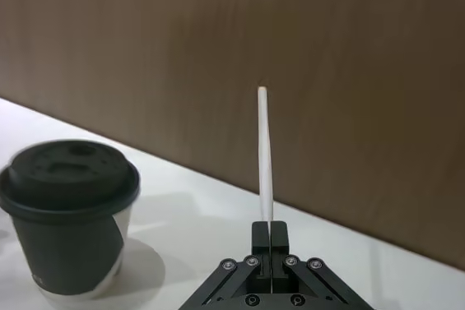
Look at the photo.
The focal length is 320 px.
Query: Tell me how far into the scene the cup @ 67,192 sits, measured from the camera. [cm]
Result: 20.2 cm
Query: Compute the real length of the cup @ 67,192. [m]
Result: 0.119 m
